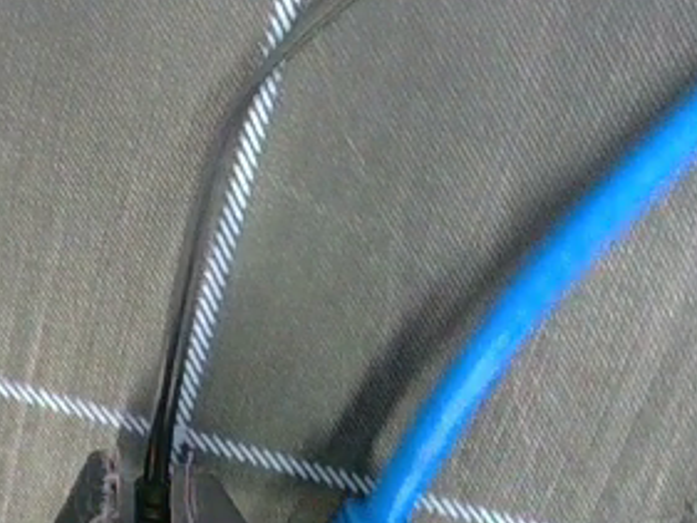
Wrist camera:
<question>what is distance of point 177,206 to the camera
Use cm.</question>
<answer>14 centimetres.</answer>
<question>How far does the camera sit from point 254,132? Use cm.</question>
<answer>14 centimetres.</answer>
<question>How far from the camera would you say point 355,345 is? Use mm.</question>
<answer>147 millimetres.</answer>
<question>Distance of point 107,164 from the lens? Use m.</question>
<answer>0.14 metres.</answer>
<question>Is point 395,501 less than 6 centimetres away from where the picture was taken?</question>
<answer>No.</answer>
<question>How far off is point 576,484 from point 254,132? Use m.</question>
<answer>0.07 metres.</answer>
